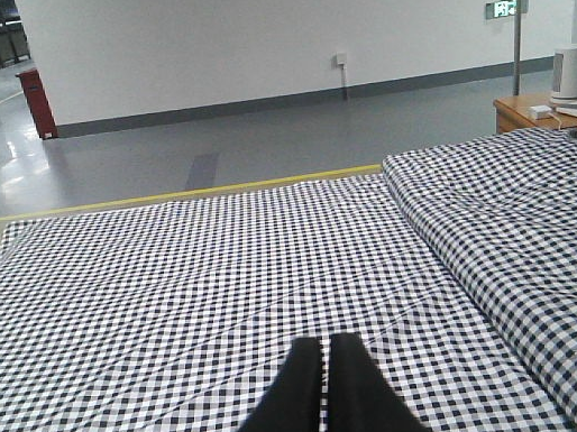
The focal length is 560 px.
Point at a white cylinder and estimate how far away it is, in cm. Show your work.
Location: (570, 70)
Edge pixels: (570, 45), (570, 99)
Size in pixels = 99 - 45 = 54 px
True size: about 17.8 cm
Depth = focal length * true size / size in pixels = 560 * 17.8 / 54 = 184.6 cm
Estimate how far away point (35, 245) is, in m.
1.391
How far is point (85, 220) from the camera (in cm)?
150.6
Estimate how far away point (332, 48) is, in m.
4.605
